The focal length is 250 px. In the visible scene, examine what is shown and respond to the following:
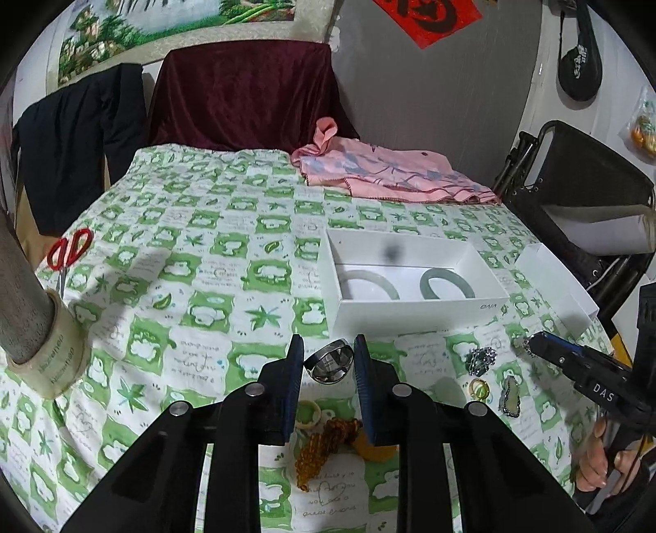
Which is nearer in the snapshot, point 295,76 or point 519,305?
point 519,305

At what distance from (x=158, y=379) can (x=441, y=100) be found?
38.00 inches

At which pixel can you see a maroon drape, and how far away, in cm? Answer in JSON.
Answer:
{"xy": [246, 90], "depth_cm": 42.9}

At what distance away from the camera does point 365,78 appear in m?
0.584

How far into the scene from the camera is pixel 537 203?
57.5cm

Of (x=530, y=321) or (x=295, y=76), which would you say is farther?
(x=295, y=76)

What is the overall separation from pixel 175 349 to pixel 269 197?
0.872 ft

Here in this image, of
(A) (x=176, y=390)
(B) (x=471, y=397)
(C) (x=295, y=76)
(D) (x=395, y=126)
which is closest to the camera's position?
(A) (x=176, y=390)

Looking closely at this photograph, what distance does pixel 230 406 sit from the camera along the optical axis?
0.208 feet

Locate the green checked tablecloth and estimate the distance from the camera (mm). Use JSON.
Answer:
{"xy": [205, 266], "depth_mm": 236}

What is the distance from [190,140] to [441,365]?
2.168 ft

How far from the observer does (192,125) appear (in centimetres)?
45.6

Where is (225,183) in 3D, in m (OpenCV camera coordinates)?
(-0.175, -0.161, 0.379)

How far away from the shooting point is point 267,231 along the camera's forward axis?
0.971 ft

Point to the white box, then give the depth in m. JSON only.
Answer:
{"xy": [409, 315], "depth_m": 0.199}

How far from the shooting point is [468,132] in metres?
0.696

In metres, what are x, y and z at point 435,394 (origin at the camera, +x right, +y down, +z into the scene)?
(0.086, 0.093, 0.177)

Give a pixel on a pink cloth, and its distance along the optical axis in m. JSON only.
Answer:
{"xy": [390, 172], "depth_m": 0.487}

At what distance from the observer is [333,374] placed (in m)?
0.127

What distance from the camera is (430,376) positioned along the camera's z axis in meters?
0.189

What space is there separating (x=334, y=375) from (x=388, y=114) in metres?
0.814

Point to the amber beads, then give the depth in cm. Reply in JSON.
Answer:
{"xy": [324, 443], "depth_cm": 13.2}
